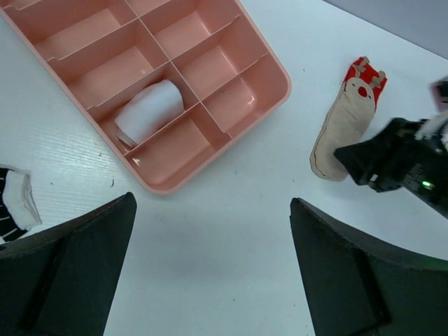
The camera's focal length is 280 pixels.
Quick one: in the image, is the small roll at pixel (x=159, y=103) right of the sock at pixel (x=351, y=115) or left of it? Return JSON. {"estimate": "left"}
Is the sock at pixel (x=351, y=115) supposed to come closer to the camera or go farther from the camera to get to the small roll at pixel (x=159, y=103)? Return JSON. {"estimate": "closer"}
